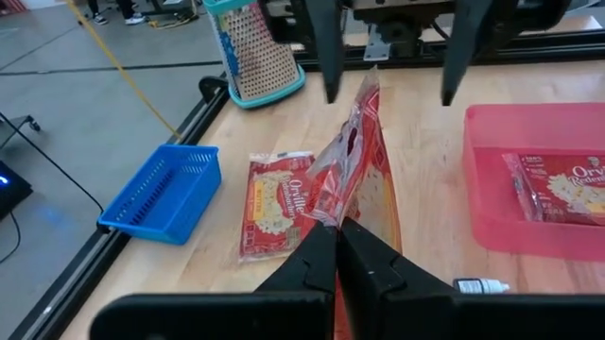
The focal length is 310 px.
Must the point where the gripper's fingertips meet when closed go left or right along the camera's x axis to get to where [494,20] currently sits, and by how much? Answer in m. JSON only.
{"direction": "right", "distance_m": 0.094}

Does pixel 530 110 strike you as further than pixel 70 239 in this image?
No

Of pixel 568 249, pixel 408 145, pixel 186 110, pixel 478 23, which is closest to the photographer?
pixel 478 23

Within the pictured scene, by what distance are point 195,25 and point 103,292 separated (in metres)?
3.90

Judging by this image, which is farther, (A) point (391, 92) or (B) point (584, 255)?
(A) point (391, 92)

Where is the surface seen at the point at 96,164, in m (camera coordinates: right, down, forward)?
(-1.394, -0.057, 2.036)

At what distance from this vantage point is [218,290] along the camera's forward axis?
36.3cm

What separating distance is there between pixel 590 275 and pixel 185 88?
2.74 meters

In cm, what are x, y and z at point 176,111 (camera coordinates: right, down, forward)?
(-98.9, -47.2, 234.7)

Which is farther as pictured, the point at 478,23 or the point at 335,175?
the point at 478,23

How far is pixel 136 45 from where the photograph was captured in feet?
11.48

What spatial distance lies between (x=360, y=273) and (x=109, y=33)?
16.537ft

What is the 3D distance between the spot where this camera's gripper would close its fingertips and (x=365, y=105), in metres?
0.05

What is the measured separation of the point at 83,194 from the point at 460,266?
214.6 cm

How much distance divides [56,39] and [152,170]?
521.0 centimetres

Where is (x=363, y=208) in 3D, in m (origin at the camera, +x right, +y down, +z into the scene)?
(0.022, 0.013, 0.113)

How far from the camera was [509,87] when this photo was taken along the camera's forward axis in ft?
1.71

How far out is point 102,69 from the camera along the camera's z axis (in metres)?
3.19

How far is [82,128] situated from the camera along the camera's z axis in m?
2.40

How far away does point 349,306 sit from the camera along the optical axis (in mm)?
86

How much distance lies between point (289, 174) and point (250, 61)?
0.25 meters

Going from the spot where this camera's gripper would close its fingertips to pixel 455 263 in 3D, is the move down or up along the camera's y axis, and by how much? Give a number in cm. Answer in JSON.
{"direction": "down", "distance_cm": 7.9}

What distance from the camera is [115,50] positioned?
11.455 feet

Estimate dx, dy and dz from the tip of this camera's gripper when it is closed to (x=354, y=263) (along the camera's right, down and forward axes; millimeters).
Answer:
(3, 4, -31)

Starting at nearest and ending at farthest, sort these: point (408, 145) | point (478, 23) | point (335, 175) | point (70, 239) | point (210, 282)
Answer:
1. point (335, 175)
2. point (478, 23)
3. point (210, 282)
4. point (408, 145)
5. point (70, 239)

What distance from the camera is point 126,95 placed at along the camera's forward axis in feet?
8.78

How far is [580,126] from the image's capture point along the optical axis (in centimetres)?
38.3
